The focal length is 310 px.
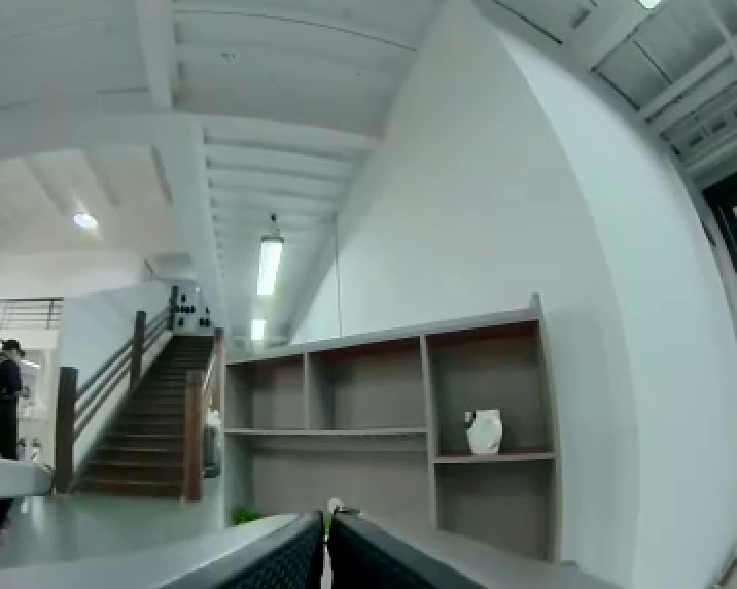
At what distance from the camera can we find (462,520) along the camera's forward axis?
0.619m

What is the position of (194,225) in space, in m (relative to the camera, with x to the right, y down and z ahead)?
(-1.424, -0.619, 2.374)

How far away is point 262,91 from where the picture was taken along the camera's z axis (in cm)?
165.6

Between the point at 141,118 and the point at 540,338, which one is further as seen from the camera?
the point at 141,118

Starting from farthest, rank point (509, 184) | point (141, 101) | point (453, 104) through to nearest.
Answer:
point (141, 101) → point (453, 104) → point (509, 184)

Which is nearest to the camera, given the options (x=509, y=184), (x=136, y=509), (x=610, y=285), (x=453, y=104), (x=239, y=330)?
(x=610, y=285)

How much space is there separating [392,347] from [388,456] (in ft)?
0.937

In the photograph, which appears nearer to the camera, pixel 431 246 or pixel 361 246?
pixel 431 246

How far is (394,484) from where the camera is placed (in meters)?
0.701

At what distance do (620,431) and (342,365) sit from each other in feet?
2.301

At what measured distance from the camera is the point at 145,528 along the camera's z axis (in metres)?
1.837

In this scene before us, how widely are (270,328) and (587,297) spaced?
4.797 meters

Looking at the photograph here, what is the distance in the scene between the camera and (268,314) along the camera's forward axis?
463.9cm

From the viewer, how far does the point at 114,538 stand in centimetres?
163.6

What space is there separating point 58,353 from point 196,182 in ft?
7.768

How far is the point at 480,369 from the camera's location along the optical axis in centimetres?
73.7

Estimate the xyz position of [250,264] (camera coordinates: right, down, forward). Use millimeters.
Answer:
(-1311, -361, 3349)

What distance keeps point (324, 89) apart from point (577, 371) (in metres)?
1.882

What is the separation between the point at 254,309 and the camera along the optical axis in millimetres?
4473

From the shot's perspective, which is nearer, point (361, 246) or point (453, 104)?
point (453, 104)

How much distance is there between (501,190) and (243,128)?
146.9 centimetres

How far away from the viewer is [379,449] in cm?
73.2

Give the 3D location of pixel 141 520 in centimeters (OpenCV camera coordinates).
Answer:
(-205.6, 197.8, 189.4)
